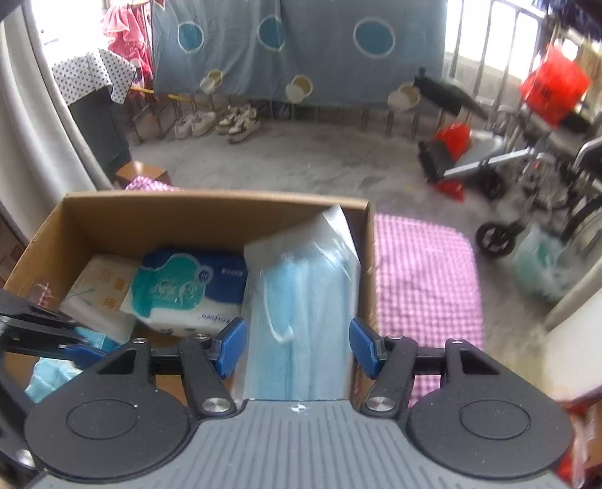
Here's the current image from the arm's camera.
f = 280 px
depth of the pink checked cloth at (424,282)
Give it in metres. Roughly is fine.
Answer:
The depth is 0.30 metres.
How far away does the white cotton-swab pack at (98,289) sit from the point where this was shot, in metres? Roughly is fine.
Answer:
It's 0.27 metres away.
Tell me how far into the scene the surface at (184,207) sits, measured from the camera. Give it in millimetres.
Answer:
229 millimetres or so.
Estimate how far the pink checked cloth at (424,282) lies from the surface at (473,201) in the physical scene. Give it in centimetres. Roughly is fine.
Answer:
That's roughly 105 centimetres.
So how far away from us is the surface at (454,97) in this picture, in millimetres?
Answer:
739 millimetres or so.
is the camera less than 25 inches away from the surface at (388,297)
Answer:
yep
